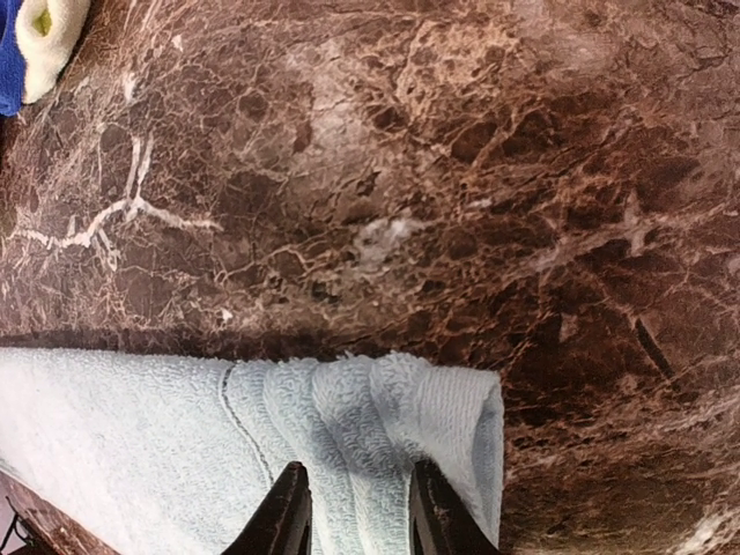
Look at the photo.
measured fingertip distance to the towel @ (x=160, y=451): 97 millimeters
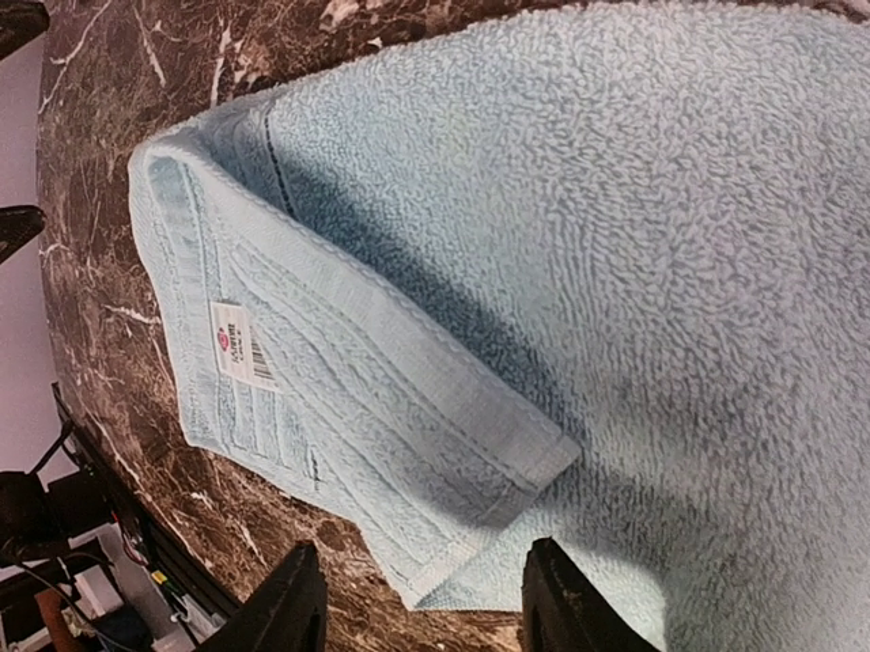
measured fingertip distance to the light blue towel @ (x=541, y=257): 70 millimeters
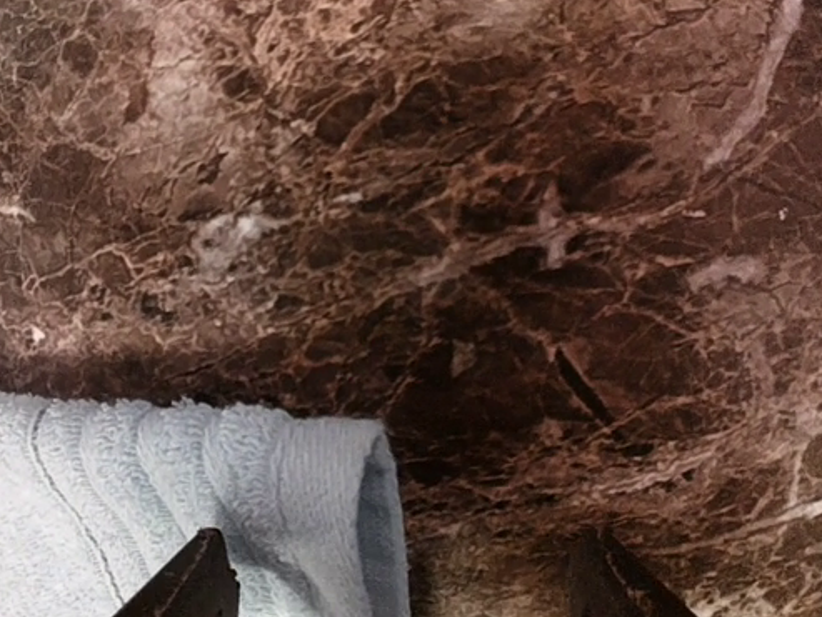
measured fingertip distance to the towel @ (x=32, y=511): 91 millimeters
